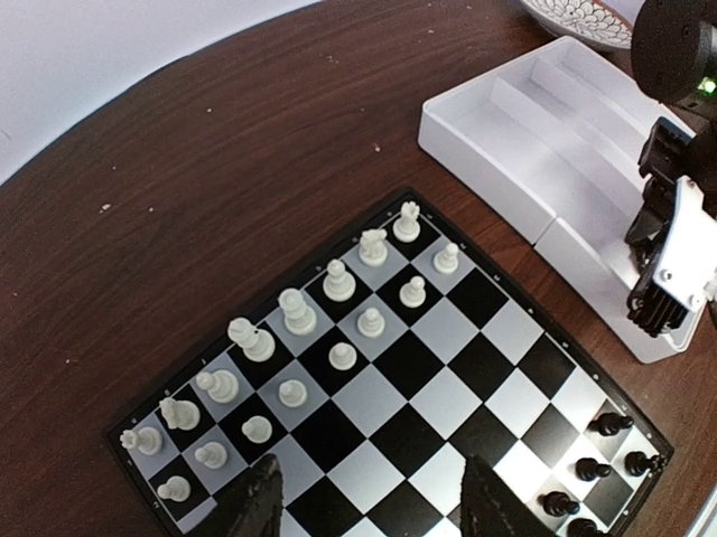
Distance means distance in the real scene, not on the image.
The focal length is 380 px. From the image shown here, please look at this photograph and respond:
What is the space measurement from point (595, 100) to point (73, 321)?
1.714ft

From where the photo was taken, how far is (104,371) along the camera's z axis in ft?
0.741

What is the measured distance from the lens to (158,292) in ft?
0.824

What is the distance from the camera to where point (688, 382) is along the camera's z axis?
224 mm

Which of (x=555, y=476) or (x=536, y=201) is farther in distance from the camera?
(x=536, y=201)

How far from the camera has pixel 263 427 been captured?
7.83 inches

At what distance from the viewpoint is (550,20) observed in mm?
369

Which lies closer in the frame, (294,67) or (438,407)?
(438,407)

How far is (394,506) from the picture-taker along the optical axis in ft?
0.605

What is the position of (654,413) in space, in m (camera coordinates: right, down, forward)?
(0.216, 0.100, 0.216)

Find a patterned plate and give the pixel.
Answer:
(571, 17)

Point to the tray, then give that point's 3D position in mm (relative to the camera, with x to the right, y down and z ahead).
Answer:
(504, 147), at (121, -119, 306)

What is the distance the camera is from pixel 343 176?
0.963 feet

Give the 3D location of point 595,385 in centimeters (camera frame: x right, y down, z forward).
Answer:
(15.0, 6.9, 21.2)

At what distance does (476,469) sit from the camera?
0.082 metres

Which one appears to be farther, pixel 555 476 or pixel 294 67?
pixel 294 67

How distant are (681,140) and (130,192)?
444 millimetres

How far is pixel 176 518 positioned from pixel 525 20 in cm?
67.2

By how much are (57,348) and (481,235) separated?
350 millimetres

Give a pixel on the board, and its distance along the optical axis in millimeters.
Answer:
[443, 386], 213 millimeters
